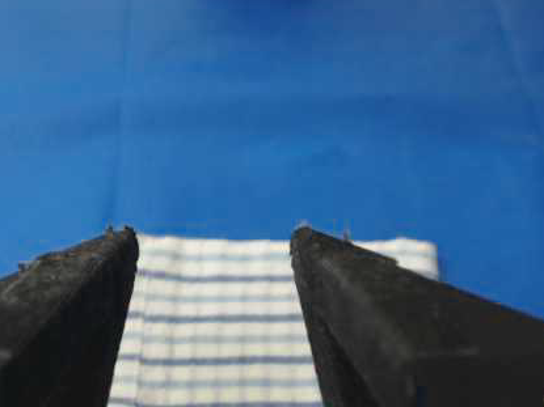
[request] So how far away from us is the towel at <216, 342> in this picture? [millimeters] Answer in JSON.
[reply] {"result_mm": 462}
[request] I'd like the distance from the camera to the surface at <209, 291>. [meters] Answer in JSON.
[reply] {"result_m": 0.484}
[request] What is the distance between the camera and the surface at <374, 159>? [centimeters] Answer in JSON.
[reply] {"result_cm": 56.6}
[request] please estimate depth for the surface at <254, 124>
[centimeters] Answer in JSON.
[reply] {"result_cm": 58.4}
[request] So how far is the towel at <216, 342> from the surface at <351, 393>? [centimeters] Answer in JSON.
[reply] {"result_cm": 34.3}
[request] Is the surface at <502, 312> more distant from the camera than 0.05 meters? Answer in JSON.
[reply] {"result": true}
